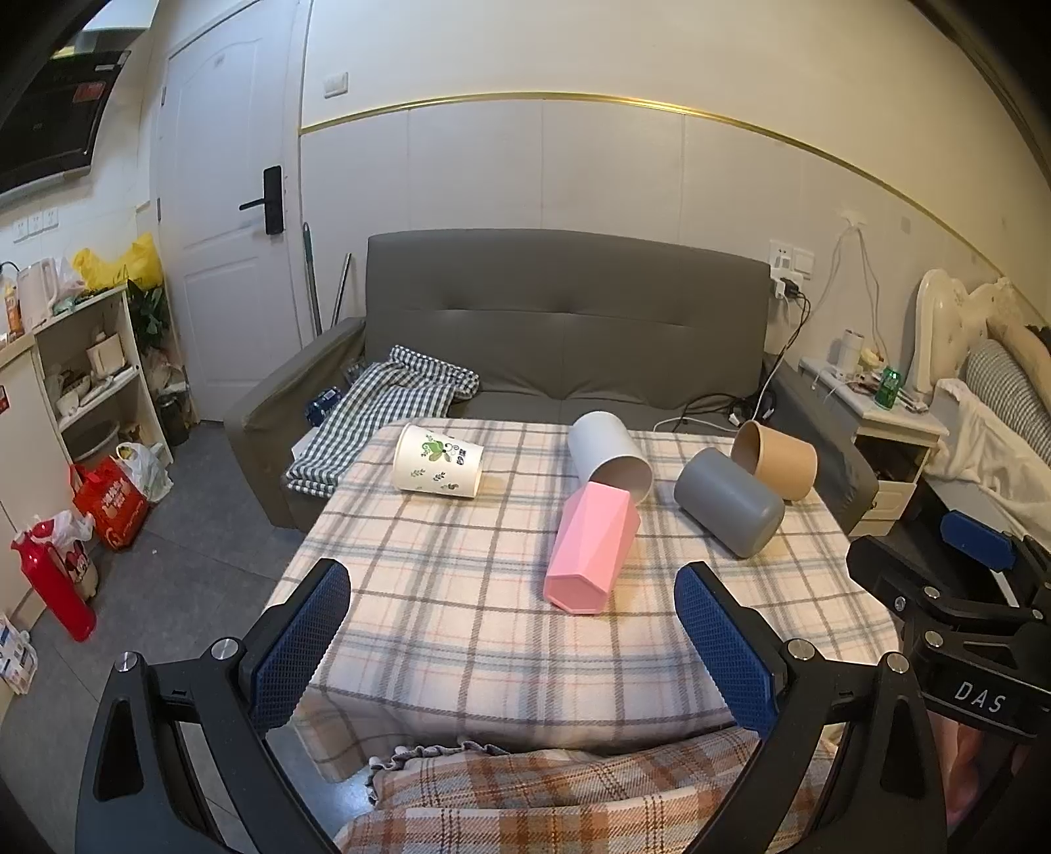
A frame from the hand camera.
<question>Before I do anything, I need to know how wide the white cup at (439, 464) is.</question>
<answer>about 5.8 cm</answer>
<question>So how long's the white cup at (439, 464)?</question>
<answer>about 8.4 cm</answer>
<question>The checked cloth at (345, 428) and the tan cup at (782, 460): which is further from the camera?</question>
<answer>the checked cloth</answer>
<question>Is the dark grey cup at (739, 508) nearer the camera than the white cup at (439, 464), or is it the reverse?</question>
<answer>the dark grey cup</answer>
